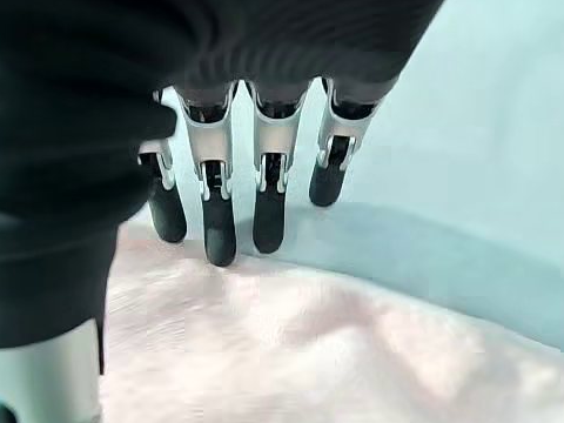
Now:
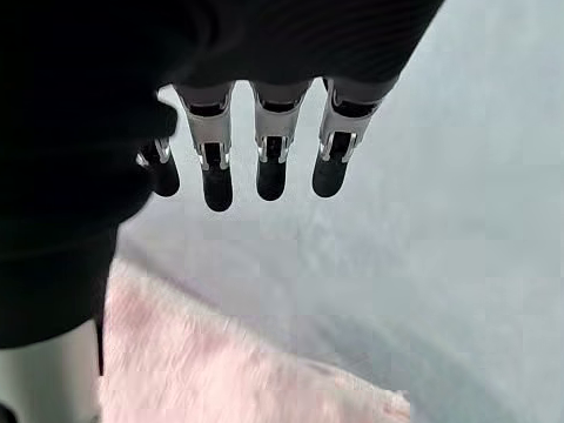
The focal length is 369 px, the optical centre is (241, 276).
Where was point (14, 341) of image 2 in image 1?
on the gripper
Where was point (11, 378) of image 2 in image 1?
on the gripper
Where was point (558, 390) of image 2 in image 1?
out of view
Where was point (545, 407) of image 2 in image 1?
out of view
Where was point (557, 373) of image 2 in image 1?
out of view
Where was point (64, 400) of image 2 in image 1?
on the gripper
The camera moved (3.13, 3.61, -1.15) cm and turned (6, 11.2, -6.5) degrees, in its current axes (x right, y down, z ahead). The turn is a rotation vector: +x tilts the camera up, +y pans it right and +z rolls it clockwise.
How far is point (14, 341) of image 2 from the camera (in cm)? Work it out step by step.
Same point in image 1: it moves with the camera, so can't triangulate
Estimated depth ≈ 5.8 cm
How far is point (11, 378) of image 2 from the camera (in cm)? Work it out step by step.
Same point in image 1: it moves with the camera, so can't triangulate
Estimated depth ≈ 6.1 cm
